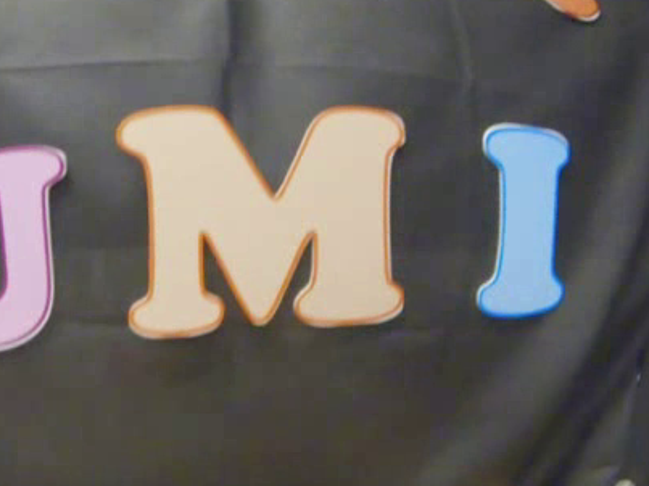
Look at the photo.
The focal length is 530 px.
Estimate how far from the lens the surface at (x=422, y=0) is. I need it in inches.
29.3 in
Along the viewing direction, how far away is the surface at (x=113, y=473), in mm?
610 mm
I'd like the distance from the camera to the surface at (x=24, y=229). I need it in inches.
23.2 in
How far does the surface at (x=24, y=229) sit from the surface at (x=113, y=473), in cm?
40.3 cm
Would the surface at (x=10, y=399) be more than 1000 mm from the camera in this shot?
No
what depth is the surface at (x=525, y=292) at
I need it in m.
0.757 m
